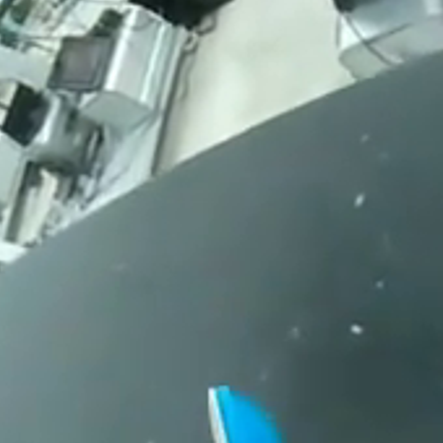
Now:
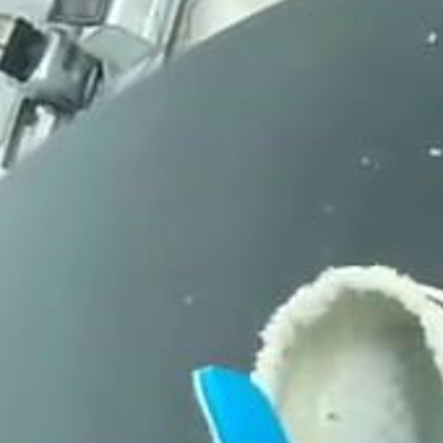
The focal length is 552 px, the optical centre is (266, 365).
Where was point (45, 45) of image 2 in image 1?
[46, 110]
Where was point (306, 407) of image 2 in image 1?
out of view
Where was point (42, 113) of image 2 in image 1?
[46, 175]
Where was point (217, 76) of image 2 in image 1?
[177, 212]
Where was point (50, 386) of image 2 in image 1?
out of view
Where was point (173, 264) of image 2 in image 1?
[140, 402]
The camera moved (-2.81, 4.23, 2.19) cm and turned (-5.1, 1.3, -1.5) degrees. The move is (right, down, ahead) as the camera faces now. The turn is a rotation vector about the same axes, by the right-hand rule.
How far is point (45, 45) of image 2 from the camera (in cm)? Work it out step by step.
Match in image 1: (46, 110)
Lens distortion: too large to triangulate
Depth ~ 187.5 cm
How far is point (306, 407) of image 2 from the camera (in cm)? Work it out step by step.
Match in image 1: out of view, so can't triangulate
Depth ~ 14.0 cm
